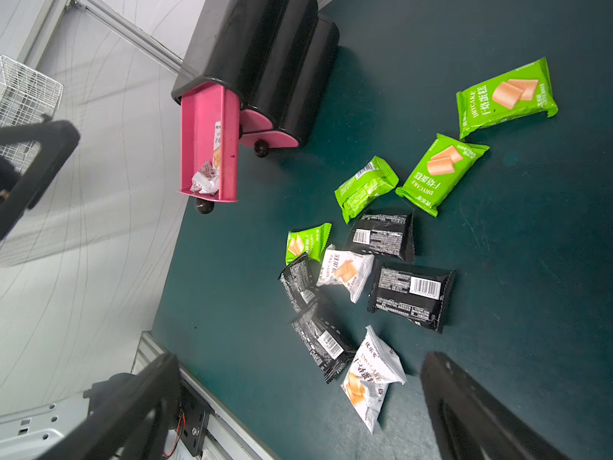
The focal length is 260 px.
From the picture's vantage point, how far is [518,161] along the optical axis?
248mm

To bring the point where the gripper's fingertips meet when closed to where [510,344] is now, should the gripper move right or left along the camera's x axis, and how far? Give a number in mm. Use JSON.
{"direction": "right", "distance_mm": 169}

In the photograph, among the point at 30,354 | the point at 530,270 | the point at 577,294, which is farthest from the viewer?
the point at 30,354

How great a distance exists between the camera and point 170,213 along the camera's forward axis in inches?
31.46

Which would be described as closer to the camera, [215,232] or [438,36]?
[438,36]

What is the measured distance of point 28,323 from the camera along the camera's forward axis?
0.588 metres

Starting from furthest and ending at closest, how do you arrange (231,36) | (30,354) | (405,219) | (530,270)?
(30,354) > (231,36) > (405,219) > (530,270)

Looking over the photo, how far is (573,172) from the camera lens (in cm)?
22.2

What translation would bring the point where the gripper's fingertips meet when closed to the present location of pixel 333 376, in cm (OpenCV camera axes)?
(3.4, 10.7, 20.4)

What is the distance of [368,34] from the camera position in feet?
1.414

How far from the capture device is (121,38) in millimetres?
690

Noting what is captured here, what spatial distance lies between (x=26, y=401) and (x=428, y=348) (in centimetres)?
90.1

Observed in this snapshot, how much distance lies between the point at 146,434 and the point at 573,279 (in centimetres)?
28.4

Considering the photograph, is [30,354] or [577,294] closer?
[577,294]

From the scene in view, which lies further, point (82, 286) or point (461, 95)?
point (82, 286)

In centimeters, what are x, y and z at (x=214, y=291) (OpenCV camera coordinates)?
(-19.0, 11.8, 52.7)

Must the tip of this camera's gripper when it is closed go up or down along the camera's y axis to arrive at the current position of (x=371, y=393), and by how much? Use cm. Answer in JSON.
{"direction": "down", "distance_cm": 10.2}

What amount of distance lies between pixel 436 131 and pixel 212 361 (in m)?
0.495

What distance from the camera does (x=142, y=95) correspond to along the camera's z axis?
2.399ft

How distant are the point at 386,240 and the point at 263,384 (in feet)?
0.863

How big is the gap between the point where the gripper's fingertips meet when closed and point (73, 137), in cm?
21.9

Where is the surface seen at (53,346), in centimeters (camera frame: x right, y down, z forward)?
(-63.5, 27.2, 61.9)

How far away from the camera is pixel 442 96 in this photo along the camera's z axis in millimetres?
315

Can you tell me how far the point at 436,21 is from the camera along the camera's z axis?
13.81 inches

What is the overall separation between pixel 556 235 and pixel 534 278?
36 mm

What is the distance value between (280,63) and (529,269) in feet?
1.244

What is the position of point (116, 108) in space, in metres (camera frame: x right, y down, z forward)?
(-0.533, -0.316, 0.689)
